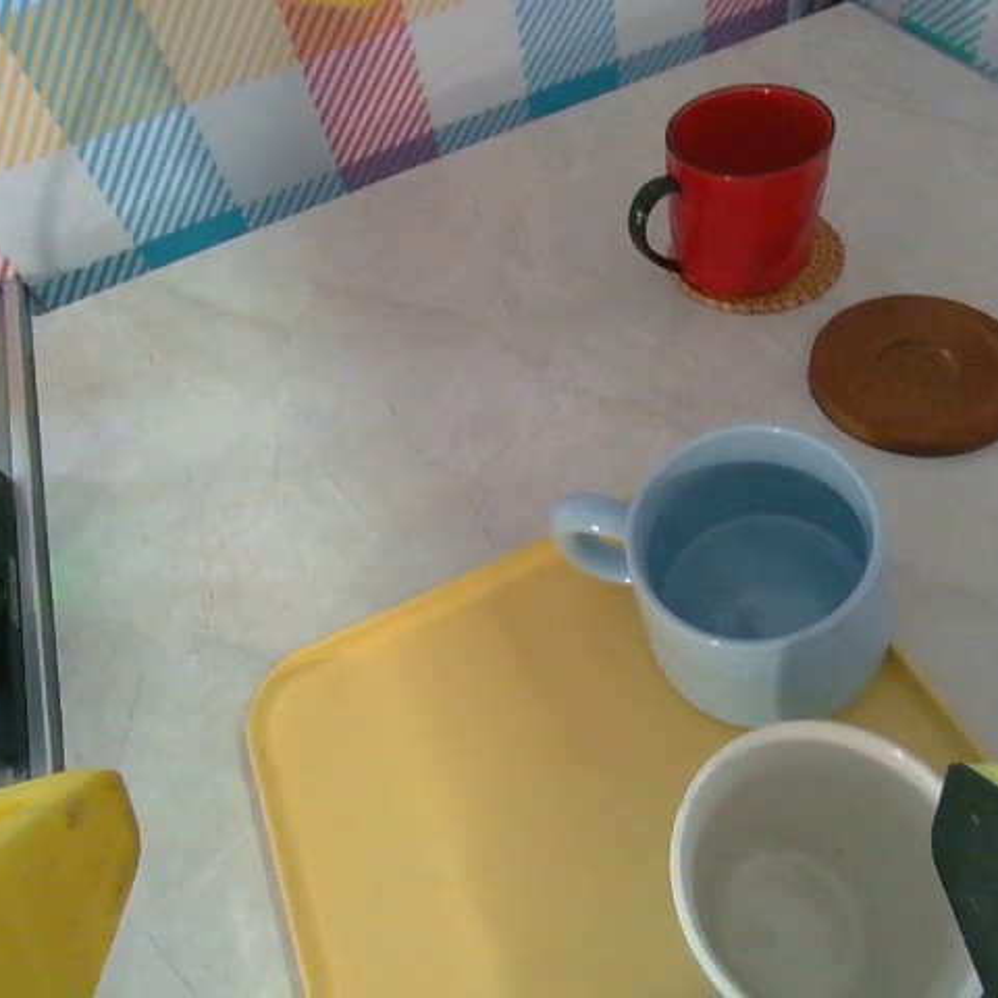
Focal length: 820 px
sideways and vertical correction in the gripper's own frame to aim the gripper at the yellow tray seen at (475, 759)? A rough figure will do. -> 2 centimeters left, 18 centimeters down
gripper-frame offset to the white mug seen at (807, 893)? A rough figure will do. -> 10 centimeters right, 19 centimeters down, 14 centimeters forward
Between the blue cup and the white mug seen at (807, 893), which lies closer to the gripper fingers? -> the white mug
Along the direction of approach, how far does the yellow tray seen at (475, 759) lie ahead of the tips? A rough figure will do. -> 20 centimeters
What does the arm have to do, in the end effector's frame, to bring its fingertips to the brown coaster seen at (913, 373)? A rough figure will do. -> 20 centimeters right, 6 centimeters down, 35 centimeters forward
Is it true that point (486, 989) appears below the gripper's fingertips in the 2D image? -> yes
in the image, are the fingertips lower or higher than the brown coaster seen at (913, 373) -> lower
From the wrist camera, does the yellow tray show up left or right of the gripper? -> left
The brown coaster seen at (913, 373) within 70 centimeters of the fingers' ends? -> yes
